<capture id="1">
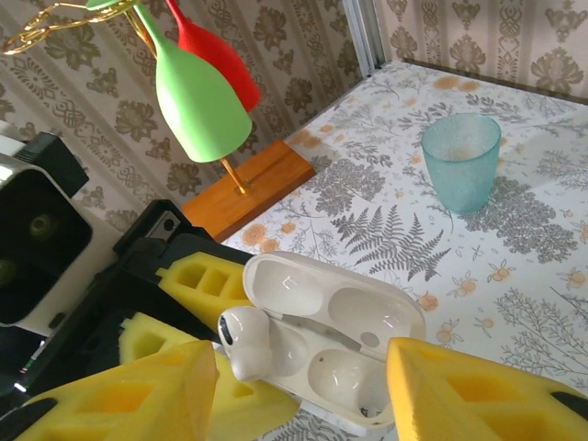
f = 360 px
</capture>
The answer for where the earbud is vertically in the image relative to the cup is down.
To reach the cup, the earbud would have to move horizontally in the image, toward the right.
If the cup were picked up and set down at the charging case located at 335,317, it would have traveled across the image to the left.
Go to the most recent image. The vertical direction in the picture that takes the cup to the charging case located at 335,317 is down.
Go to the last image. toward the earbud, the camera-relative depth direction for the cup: closer
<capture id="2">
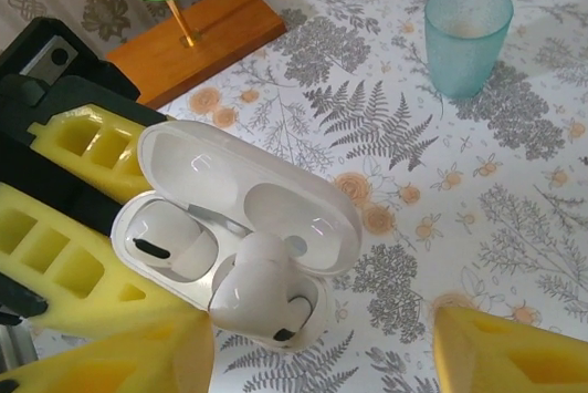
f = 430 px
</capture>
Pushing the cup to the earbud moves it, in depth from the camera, closer
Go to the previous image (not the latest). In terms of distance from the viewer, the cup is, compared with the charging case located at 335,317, farther.
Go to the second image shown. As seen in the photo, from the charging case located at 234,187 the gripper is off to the right.
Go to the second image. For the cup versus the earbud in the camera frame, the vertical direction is up.
